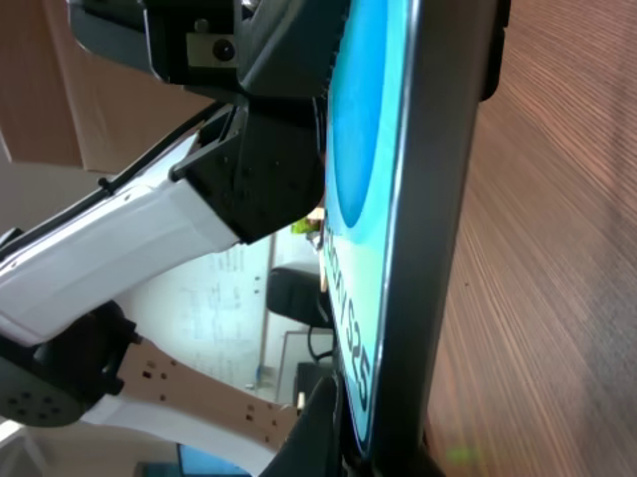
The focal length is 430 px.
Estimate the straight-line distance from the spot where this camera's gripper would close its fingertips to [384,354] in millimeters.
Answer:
45

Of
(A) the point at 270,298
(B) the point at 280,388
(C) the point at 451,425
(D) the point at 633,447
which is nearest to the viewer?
(D) the point at 633,447

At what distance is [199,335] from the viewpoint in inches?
117.27

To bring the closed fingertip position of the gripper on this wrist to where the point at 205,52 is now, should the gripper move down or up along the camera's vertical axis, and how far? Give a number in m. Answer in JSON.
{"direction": "up", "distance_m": 0.111}

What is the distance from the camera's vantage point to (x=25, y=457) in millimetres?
2962

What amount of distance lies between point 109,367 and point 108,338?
0.02m

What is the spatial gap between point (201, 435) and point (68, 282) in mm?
191

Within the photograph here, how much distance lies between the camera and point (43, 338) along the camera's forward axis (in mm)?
314

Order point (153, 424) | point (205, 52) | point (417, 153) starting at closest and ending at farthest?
1. point (417, 153)
2. point (205, 52)
3. point (153, 424)

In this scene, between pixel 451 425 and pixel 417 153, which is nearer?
pixel 417 153

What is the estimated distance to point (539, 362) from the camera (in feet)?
0.95

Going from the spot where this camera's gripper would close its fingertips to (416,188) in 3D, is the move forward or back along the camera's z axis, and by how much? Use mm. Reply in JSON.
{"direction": "back", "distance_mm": 49}

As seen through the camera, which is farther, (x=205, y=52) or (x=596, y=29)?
(x=596, y=29)

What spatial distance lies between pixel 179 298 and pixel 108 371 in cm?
257.4

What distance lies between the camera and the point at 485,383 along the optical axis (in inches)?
14.20

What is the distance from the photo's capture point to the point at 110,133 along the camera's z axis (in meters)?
0.86

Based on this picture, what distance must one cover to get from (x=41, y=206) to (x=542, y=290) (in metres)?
2.48

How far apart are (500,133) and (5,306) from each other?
15.95 inches

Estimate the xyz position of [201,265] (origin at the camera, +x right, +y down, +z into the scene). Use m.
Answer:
(-0.706, 0.165, 2.698)

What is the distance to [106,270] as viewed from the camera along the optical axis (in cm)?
28.6

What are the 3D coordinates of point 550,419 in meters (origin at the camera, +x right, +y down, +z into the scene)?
(0.154, 0.120, 0.271)

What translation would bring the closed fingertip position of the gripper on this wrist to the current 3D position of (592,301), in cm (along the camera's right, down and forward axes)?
(15.7, 0.3, 15.0)

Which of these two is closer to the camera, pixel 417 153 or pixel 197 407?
pixel 417 153

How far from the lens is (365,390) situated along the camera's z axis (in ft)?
0.20

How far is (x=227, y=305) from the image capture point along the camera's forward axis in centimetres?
286.0

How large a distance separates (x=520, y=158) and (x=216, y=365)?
306.5 cm

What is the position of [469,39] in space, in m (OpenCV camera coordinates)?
(0.014, -0.019, 0.040)
